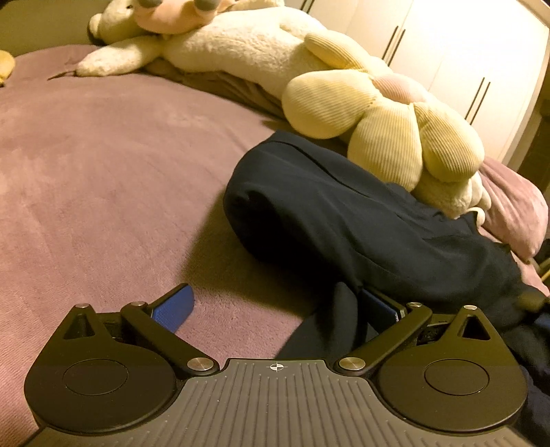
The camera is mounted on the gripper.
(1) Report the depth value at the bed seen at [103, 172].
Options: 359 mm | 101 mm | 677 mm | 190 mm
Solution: 190 mm
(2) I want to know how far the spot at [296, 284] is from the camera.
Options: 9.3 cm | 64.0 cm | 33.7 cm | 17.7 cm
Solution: 17.7 cm
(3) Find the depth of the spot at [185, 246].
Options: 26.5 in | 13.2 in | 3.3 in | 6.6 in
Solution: 6.6 in
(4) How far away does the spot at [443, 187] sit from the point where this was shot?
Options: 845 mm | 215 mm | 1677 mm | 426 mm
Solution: 426 mm
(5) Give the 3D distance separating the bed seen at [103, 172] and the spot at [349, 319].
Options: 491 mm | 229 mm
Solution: 229 mm
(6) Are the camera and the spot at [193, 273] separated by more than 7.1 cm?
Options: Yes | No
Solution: Yes
